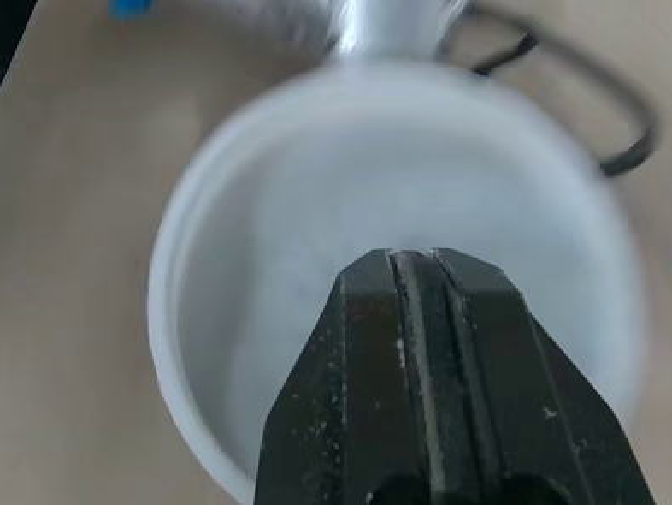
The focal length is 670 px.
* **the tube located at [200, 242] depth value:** 4.2 in
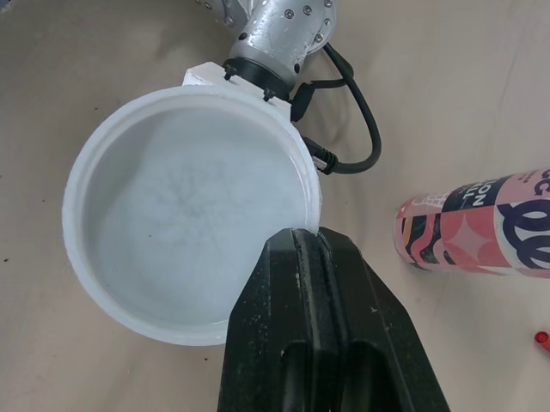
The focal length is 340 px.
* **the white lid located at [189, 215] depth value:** 4.3 in
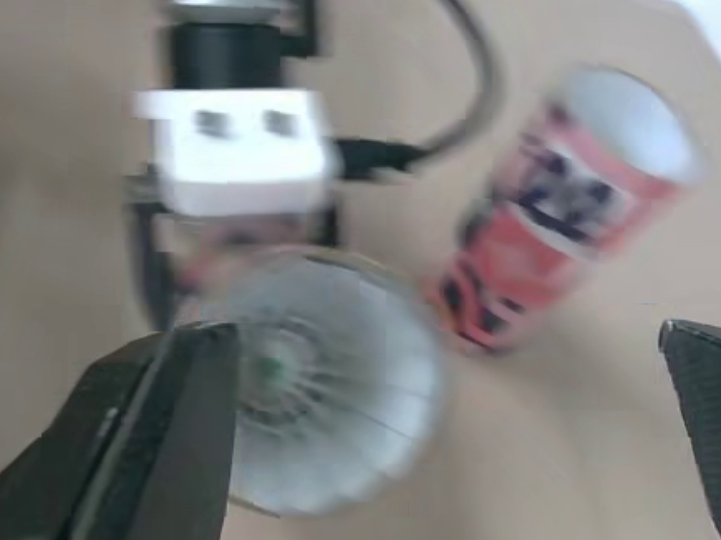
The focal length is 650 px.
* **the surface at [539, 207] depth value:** 11.1 in
